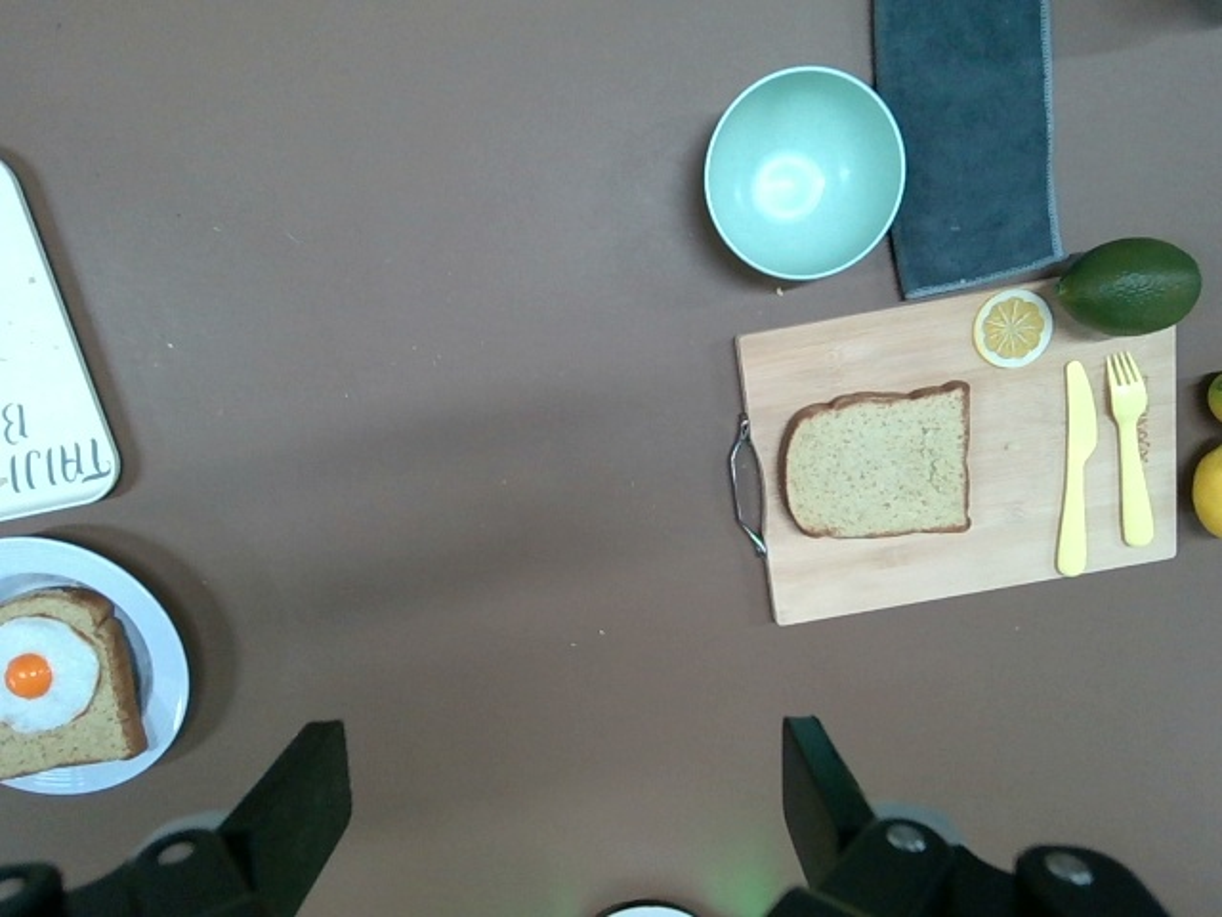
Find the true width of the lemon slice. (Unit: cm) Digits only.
6
